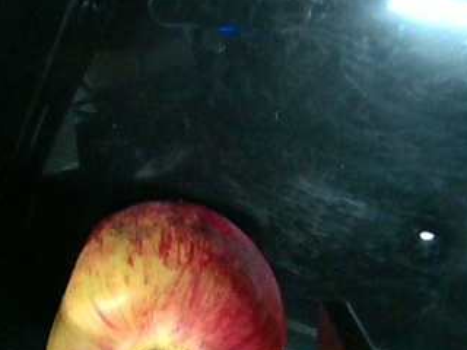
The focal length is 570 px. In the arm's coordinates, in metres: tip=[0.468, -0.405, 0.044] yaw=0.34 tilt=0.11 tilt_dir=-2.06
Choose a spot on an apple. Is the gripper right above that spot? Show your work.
Apple: at (170, 331)
Spot straight below the gripper: (151, 332)
Error right in the image ≈ 0.008 m
Error up in the image ≈ 0.010 m
Image right, in the arm's axes = (cos(yaw), sin(yaw)) = (cos(0.34), sin(0.34)) = (0.943, 0.333)
Image up, in the arm's axes = (-sin(yaw), cos(yaw)) = (-0.333, 0.943)
Move = error right × image right + error up × image up = 0.008 × (0.943, 0.333) + 0.010 × (-0.333, 0.943) = (0.004, 0.012) m
Target = tip + move = (0.468, -0.405) + (0.004, 0.012) = (0.472, -0.393) m
Distance to move = √(0.004² + 0.012²) = 0.013 m
Lined up (within 0.02 m)? 0.013 < 0.02, so yes
